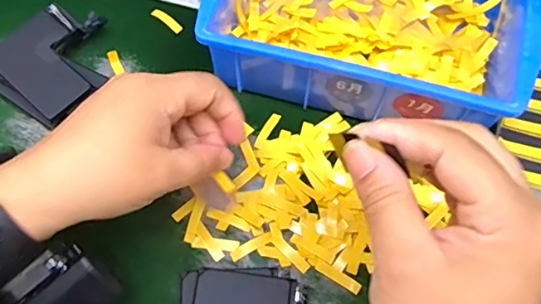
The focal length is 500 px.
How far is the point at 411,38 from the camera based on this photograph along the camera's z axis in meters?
0.34

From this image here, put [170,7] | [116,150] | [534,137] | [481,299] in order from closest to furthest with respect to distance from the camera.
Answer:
[481,299] < [116,150] < [534,137] < [170,7]

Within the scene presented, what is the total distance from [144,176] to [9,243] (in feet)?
0.23

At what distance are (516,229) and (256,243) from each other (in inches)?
6.57

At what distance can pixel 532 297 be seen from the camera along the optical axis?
170 mm

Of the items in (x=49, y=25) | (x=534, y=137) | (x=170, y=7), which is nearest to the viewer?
(x=534, y=137)

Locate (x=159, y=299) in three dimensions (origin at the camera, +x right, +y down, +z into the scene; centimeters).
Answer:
(-6.6, 8.8, 29.2)

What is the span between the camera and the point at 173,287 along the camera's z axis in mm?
295

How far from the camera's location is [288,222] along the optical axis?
312 mm

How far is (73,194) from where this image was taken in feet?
0.75

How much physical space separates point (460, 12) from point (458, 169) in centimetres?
22.6

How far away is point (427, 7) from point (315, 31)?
0.08 m

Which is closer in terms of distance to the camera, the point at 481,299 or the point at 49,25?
the point at 481,299

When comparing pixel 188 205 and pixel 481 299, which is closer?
pixel 481 299

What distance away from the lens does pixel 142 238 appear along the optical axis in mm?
307

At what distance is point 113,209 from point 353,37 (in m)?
0.20

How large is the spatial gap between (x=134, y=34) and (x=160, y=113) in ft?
0.53

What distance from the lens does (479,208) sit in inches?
6.92

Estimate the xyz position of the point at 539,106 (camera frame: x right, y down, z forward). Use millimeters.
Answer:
(164, -28, 316)

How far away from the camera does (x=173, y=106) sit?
249 mm

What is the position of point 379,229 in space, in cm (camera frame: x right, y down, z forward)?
(4.1, 2.9, 18.9)

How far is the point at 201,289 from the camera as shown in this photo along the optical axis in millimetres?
287

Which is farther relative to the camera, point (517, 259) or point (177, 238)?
point (177, 238)
